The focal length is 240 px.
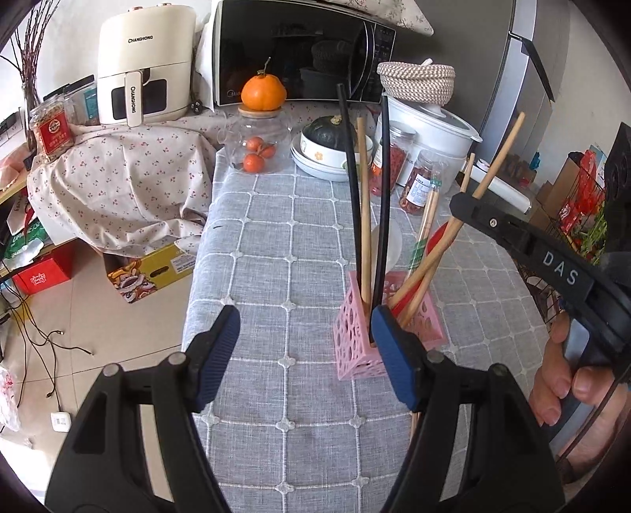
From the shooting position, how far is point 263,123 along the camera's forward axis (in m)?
0.399

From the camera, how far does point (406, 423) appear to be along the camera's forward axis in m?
0.191

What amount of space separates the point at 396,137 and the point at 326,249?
23.1cm

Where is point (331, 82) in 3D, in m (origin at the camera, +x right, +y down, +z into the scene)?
(0.065, -0.404, 0.491)

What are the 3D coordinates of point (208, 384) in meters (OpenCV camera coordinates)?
(-0.034, 0.047, 0.070)

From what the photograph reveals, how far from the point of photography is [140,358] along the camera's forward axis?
18.01 inches

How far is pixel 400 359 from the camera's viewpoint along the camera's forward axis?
3.12 inches

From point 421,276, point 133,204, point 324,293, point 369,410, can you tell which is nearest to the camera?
point 421,276

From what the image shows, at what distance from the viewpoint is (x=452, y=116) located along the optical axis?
43.7cm

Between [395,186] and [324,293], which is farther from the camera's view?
[395,186]

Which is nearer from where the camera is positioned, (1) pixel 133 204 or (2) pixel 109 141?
(2) pixel 109 141

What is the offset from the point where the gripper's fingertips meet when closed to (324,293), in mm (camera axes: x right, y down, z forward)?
(25, 21, 168)

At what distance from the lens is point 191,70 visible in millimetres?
409

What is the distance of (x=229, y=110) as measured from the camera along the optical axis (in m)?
0.463

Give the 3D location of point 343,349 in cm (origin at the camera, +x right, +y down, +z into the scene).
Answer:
(3.7, 9.8, 21.8)

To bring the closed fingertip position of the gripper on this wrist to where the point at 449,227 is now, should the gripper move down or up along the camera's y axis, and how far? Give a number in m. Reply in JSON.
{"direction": "up", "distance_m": 0.050}

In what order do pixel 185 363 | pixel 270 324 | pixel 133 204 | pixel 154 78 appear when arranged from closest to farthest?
1. pixel 185 363
2. pixel 270 324
3. pixel 154 78
4. pixel 133 204

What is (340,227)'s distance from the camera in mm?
381

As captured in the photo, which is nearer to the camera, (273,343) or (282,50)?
(273,343)

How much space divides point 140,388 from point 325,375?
203mm

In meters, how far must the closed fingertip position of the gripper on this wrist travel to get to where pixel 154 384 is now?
0.088

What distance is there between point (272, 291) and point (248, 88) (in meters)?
0.336

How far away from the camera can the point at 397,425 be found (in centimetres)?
19.0

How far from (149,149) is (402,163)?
500mm

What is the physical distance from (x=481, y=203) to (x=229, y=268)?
0.918 ft

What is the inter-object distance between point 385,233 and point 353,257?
0.622 ft

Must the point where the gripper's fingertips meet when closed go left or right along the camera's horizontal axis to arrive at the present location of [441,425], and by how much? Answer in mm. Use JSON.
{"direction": "right", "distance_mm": 38}
